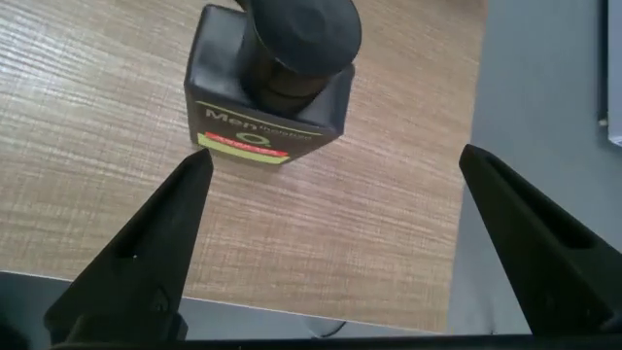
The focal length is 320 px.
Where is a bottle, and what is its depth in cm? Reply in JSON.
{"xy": [270, 69], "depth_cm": 8.0}
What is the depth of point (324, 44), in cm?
7.7
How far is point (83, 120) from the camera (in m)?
0.174
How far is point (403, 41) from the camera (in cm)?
25.4
